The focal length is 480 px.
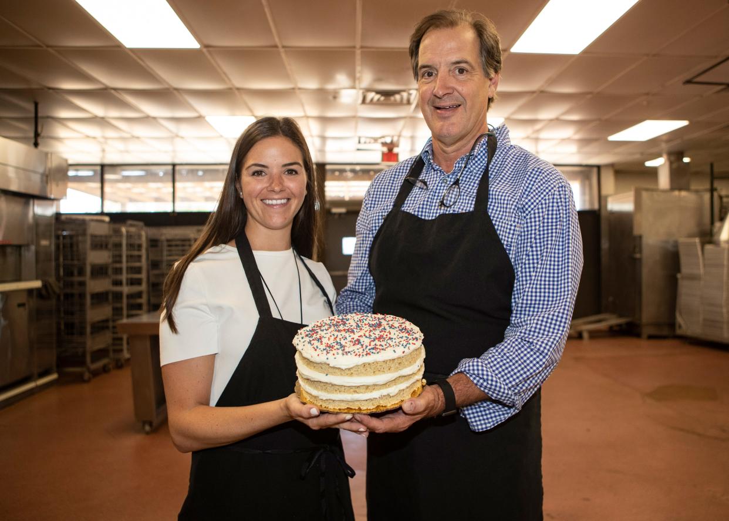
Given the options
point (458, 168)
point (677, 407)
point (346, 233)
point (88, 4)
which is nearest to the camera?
point (458, 168)

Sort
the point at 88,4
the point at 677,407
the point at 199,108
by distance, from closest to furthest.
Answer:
1. the point at 88,4
2. the point at 677,407
3. the point at 199,108

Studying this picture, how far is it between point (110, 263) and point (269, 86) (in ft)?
11.1

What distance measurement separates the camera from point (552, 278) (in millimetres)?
1380

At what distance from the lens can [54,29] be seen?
14.0 ft

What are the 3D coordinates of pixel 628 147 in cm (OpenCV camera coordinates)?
(485, -208, 880)

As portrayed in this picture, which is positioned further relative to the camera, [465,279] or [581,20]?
[581,20]

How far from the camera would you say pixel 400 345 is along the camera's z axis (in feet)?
4.12

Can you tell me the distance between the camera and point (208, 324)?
54.6 inches

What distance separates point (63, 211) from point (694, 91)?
37.1ft

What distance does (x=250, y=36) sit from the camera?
14.5 ft

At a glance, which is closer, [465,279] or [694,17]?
[465,279]

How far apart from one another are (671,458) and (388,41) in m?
4.26

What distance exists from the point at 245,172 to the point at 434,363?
2.84 ft

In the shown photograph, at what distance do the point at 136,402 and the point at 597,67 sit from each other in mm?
5742

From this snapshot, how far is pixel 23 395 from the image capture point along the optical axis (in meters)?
5.33

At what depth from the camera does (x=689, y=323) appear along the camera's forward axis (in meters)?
8.08

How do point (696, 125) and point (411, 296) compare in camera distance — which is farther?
point (696, 125)

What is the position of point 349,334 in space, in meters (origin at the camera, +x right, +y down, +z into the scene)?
(-0.04, 0.20, 1.30)

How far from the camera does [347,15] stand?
13.3 feet

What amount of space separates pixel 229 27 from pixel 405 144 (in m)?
4.66

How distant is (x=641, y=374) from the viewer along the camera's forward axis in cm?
615

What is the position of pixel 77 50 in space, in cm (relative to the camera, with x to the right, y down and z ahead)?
(-282, -206, 470)
